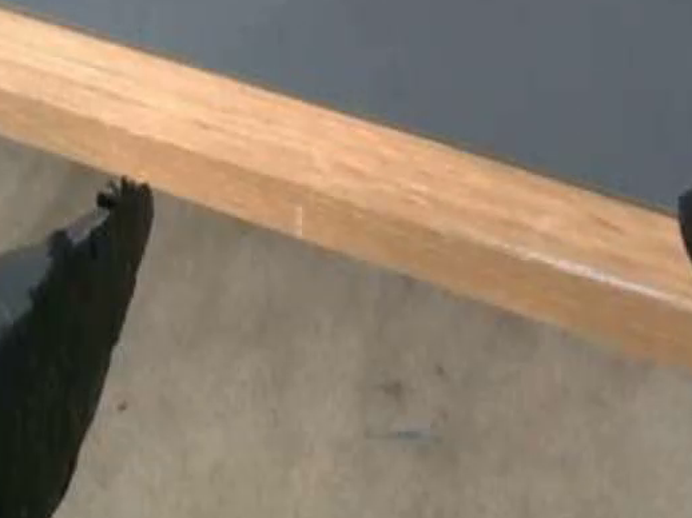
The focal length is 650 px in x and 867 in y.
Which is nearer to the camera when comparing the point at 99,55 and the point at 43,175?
the point at 99,55

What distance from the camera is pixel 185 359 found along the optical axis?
1.07 m

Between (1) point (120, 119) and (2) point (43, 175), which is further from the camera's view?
(2) point (43, 175)

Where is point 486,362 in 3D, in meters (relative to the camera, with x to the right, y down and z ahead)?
(0.224, 0.123, 1.038)

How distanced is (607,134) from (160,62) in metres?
0.18

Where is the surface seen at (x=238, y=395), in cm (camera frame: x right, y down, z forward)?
(-17.0, 16.1, 104.5)

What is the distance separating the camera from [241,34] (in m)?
0.27

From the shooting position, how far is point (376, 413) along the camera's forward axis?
1.02 metres

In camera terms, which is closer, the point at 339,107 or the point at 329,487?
the point at 339,107

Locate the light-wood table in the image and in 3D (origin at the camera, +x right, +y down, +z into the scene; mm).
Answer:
[326, 168], at (-7, -25, 238)

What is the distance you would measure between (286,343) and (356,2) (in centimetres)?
82.7

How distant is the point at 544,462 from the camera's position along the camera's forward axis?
3.176 feet

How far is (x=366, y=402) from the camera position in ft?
3.37

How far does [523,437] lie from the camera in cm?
98.5

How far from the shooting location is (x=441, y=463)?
978 millimetres

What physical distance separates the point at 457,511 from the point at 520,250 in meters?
0.78

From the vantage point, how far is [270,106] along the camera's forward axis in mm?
251

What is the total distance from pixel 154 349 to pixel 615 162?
0.96 metres
